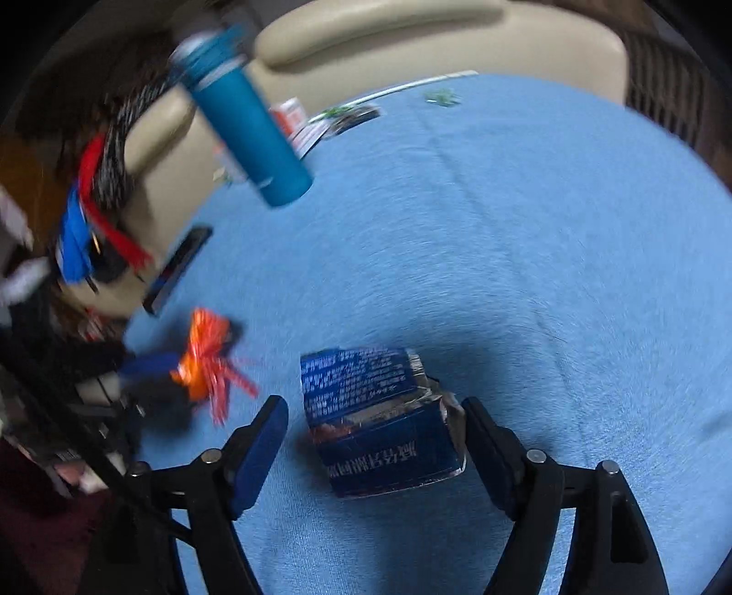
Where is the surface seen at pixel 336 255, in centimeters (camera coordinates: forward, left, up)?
(21.4, 2.6, 5.2)

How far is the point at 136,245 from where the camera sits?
642 millimetres

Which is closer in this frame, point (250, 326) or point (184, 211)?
point (250, 326)

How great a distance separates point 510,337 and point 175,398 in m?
0.224

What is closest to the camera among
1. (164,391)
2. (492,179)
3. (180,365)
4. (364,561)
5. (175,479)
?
(175,479)

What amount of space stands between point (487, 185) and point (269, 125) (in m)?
0.210

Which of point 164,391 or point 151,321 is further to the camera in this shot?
point 151,321

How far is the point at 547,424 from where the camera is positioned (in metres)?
0.116

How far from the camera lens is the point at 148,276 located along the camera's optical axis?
0.705 m

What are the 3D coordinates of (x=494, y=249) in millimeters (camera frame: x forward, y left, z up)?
(172, -84, 49)

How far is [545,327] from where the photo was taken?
0.454ft

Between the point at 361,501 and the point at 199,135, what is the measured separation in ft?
2.408

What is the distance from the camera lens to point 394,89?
38.6 centimetres

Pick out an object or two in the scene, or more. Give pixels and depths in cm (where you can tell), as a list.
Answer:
- blue wrapper (380, 417)
- tabletop (526, 256): 16.2 cm

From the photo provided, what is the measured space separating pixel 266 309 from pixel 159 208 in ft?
2.367

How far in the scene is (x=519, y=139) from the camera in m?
0.222

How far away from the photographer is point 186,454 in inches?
6.83

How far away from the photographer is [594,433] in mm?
103
